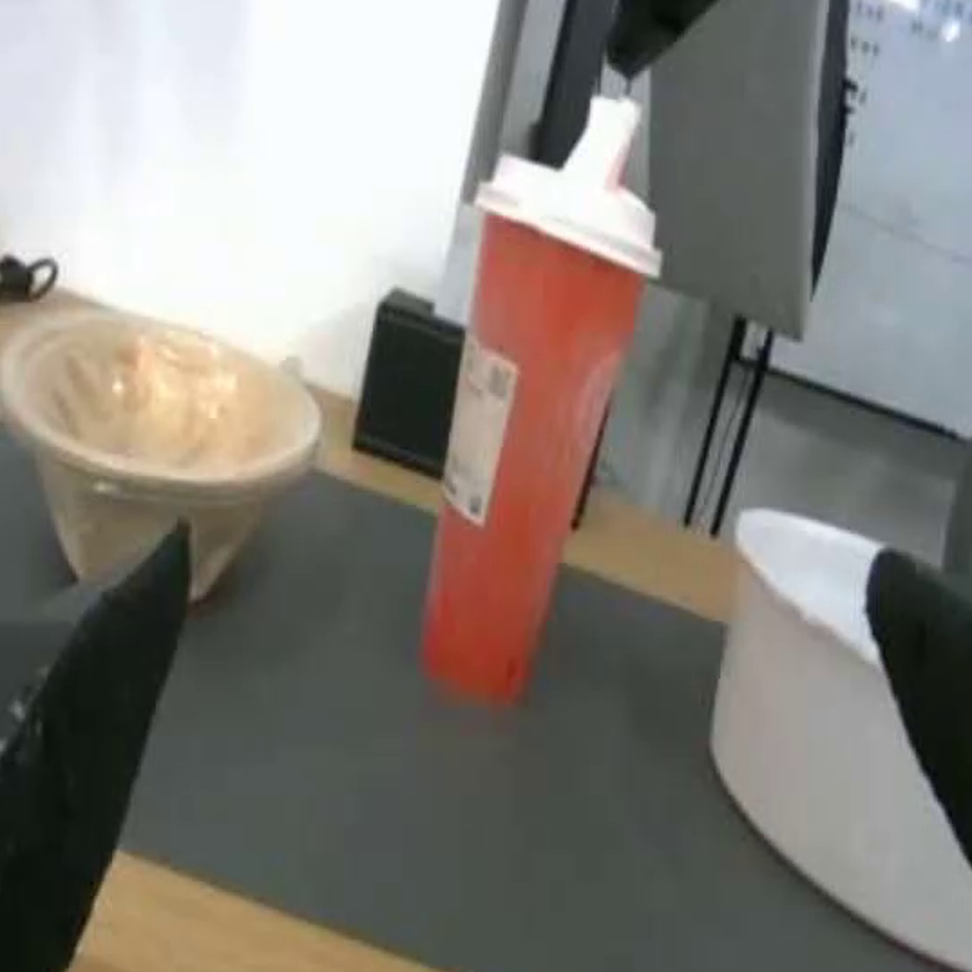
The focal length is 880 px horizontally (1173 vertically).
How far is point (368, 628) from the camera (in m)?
0.461
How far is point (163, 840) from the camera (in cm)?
29.3
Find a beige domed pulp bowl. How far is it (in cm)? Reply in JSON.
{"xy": [154, 426], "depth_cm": 49.2}
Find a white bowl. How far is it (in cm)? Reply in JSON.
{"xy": [819, 764], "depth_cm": 37.0}
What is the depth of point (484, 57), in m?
0.812
